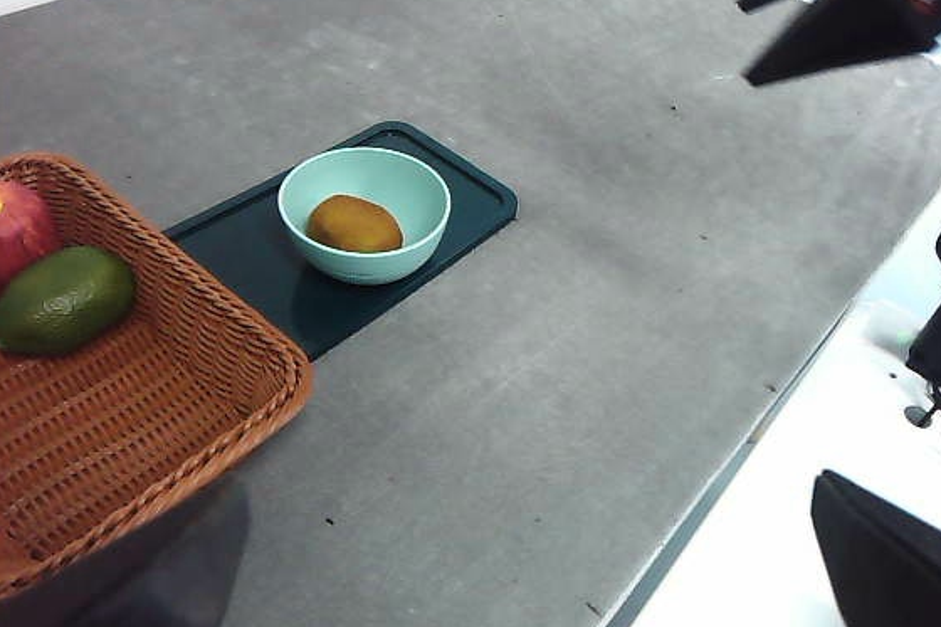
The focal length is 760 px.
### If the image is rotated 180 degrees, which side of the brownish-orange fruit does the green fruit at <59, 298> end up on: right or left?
right

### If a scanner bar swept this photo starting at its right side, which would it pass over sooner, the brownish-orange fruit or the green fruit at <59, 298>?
the brownish-orange fruit

